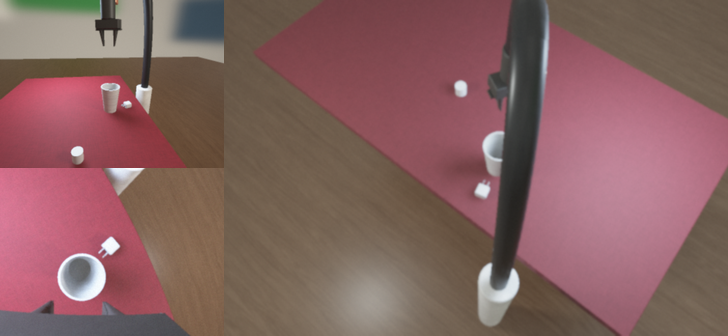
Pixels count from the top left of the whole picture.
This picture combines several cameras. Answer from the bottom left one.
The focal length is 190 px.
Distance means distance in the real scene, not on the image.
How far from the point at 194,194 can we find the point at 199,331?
98.6 centimetres

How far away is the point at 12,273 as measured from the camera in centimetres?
38.4

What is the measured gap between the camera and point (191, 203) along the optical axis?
119.5cm

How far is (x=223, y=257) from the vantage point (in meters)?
1.272

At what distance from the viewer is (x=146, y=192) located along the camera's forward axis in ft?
3.690

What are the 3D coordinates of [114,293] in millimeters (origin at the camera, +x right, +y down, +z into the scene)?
(8, 96, 435)

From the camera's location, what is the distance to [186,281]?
1208 millimetres

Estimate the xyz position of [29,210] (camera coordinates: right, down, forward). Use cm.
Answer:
(-18.3, -9.5, 38.7)

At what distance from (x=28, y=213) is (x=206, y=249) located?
120.2 centimetres

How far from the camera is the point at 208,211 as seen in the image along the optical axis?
1.229 m

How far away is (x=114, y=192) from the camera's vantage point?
425 millimetres

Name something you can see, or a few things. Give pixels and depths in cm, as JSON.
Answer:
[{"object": "charger", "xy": [109, 246], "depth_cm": 40.6}, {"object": "cup", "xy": [81, 277], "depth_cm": 41.3}]

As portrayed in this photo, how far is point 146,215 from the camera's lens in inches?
44.45
